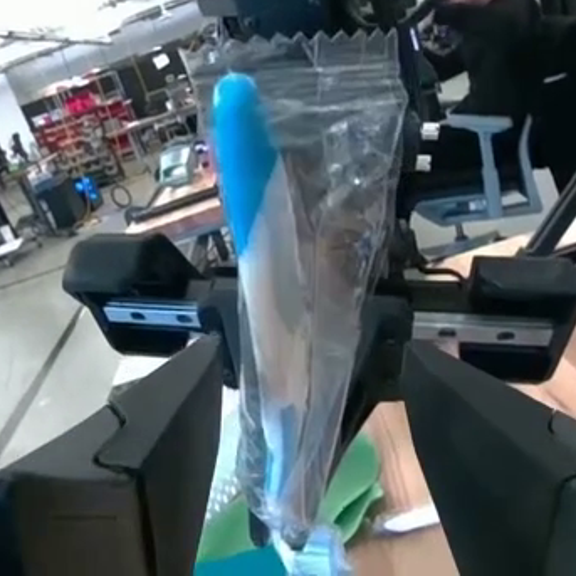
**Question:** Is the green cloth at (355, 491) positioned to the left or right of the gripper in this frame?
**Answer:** right

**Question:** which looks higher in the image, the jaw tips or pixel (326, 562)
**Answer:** the jaw tips

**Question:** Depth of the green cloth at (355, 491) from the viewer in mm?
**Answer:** about 462 mm

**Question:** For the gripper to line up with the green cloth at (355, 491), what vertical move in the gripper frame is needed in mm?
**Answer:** down: 272 mm

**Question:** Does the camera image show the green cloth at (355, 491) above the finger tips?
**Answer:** no

